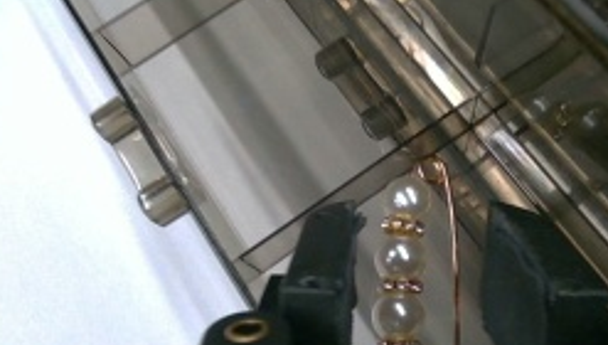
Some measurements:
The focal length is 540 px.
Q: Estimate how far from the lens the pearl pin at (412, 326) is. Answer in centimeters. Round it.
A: 9 centimeters
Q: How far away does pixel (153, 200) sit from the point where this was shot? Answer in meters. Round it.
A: 0.12 meters
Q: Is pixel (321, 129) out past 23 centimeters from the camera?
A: No
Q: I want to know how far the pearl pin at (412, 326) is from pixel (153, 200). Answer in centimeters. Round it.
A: 6 centimeters
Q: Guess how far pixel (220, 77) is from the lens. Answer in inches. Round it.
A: 8 inches
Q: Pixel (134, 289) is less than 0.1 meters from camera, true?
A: No
